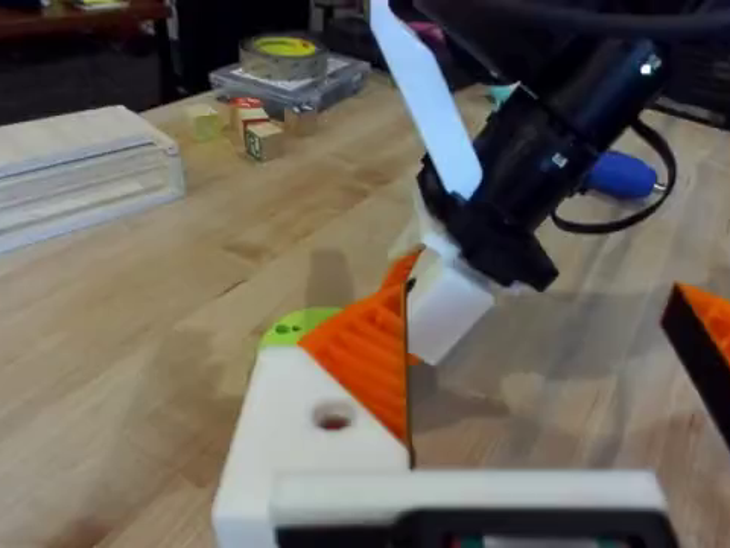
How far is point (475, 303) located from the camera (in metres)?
0.274

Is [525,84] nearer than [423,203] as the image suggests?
Yes

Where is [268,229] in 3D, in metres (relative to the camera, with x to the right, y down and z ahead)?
(-0.086, -0.040, 0.505)

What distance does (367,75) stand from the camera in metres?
0.804

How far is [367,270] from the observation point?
46.7 centimetres

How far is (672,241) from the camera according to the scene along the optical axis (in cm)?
54.0

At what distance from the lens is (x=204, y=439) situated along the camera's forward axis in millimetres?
328

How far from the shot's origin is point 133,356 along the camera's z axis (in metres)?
0.375

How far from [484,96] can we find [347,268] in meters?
0.494

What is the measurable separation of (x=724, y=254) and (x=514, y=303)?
0.838ft

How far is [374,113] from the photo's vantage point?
742 millimetres

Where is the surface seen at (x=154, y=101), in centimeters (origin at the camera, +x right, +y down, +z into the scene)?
(-104.0, -85.7, 285.3)

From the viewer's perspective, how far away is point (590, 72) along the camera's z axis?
0.809 ft

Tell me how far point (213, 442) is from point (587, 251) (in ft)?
1.220

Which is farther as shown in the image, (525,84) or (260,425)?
(525,84)

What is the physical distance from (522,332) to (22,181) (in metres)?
0.412

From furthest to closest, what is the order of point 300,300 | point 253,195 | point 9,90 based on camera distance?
point 9,90 > point 253,195 > point 300,300

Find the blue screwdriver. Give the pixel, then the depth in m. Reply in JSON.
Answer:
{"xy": [618, 172], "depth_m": 0.588}
